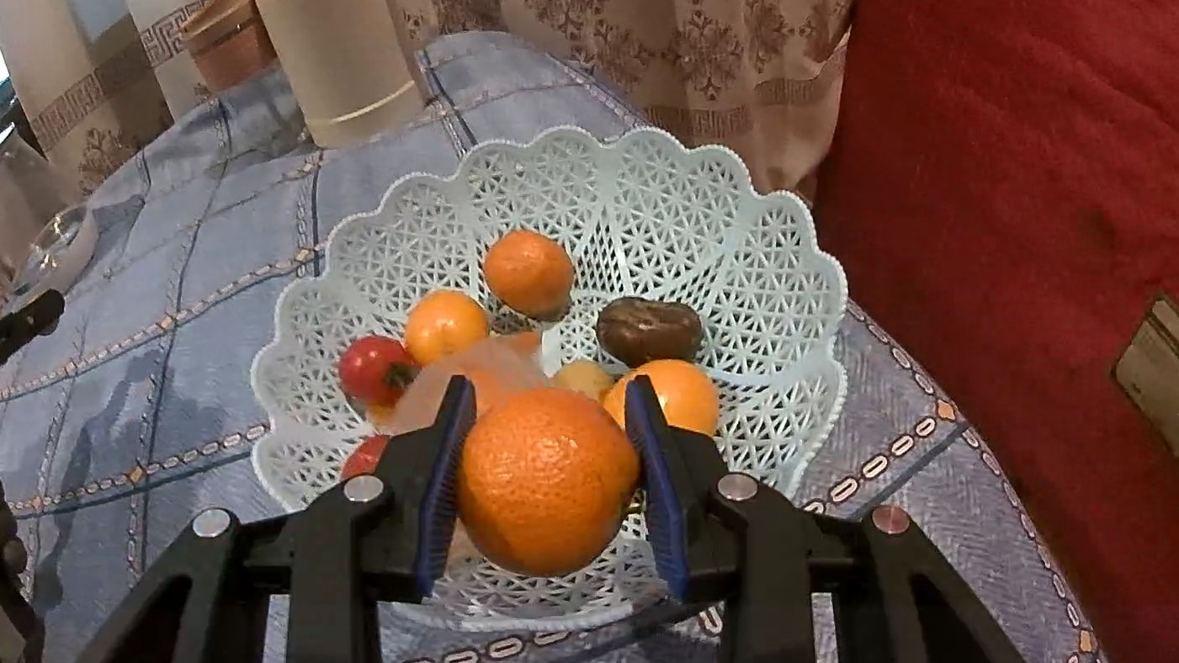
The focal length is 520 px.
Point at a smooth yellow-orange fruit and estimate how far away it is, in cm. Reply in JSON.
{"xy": [530, 270], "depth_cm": 21.7}
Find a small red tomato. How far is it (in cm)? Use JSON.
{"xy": [375, 369], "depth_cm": 19.0}
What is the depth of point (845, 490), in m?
0.15
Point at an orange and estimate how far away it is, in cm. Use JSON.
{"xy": [549, 475], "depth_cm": 8.5}
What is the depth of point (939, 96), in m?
0.67
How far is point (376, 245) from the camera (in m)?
0.24
